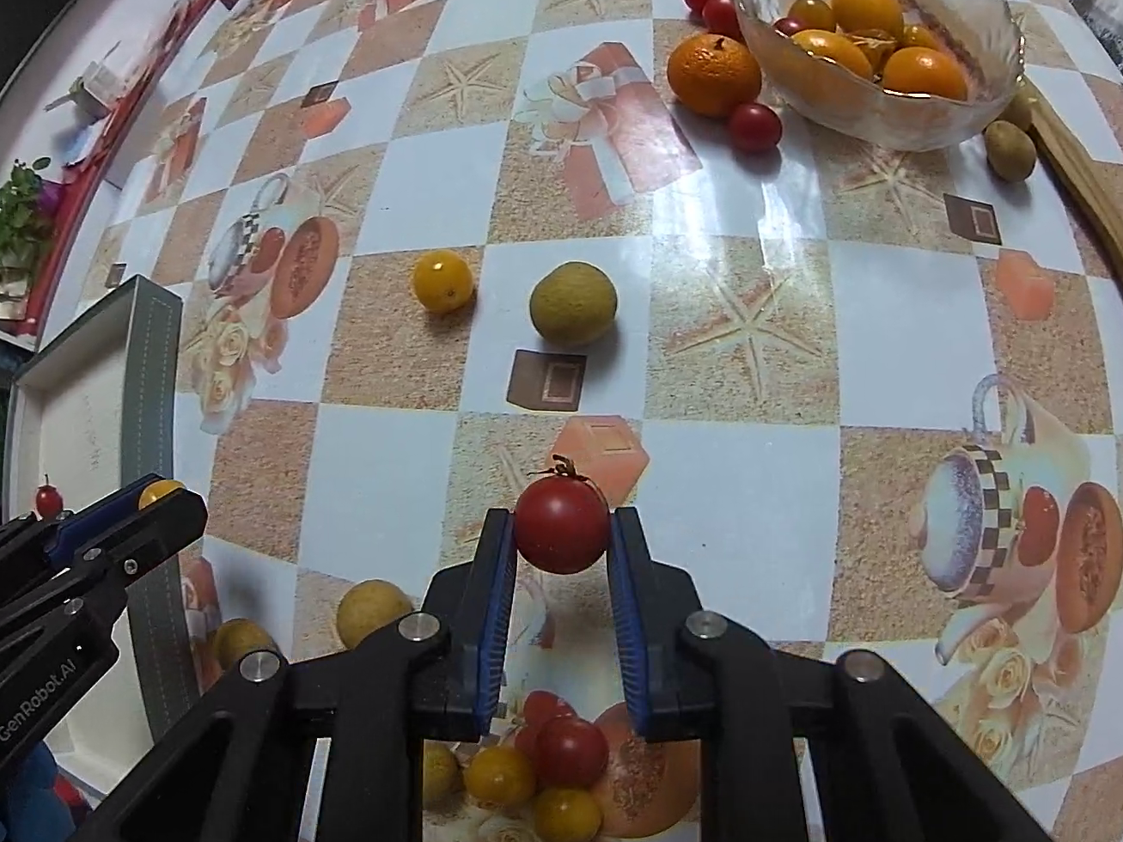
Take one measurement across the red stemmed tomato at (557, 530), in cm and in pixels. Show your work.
Physical size ≈ 2.3 cm
Edges: (530, 564), (595, 484)
Apparent size = √((595 − 530)² + (564 − 484)²) = 103 px
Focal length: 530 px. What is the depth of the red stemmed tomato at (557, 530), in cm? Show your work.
Depth = focal length × physical size / apparent size = 530 × 2.3 / 103 = 11.8 cm
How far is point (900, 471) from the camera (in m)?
0.137
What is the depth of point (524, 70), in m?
0.220
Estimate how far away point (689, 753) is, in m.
0.131
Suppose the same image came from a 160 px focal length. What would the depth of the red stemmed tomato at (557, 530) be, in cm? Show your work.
Depth = focal length × physical size / apparent size = 160 × 2.3 / 103 = 3.6 cm
